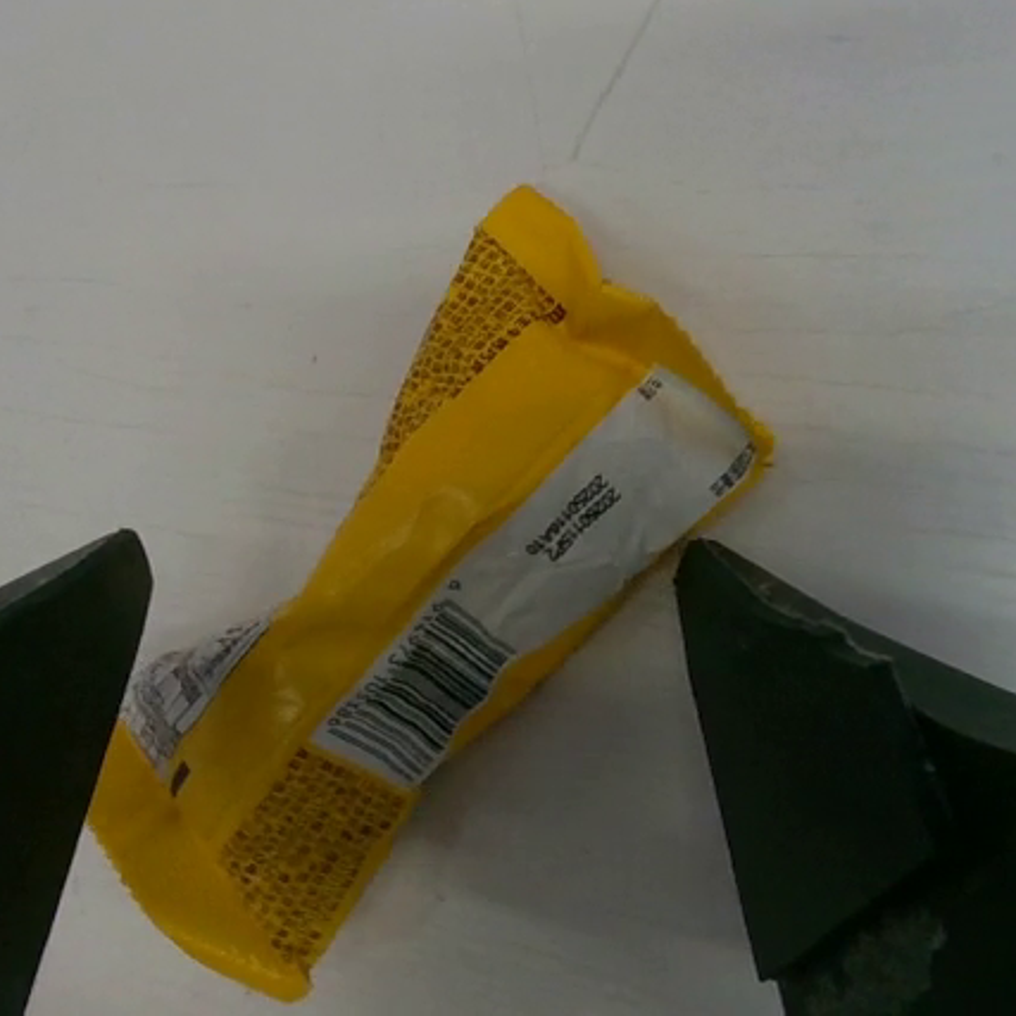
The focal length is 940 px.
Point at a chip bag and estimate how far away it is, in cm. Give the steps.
Position in the image: (562, 438)
Edges: (137, 898), (657, 307)
Size in pixels = sqrt((657 - 137)**2 + (898 - 307)**2) = 787 px
Real size ~ 12.3 cm
Depth = focal length * real size / size in pixels = 940 * 12.3 / 787 = 14.7 cm
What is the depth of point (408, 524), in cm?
13.9
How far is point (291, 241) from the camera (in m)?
0.189
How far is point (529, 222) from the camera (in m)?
0.147
